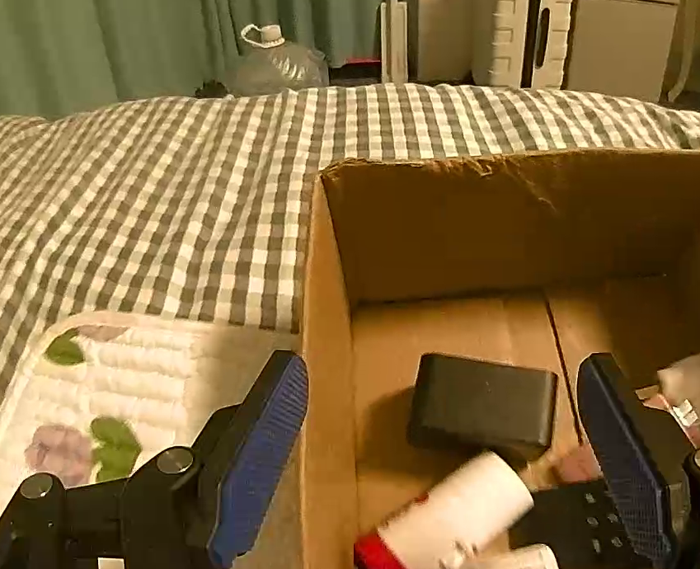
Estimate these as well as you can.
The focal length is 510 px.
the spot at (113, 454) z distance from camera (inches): 9.5
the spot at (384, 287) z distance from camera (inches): 11.1
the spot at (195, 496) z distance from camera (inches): 3.1
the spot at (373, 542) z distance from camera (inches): 7.9
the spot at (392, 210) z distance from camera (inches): 9.1
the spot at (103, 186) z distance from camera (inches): 14.7
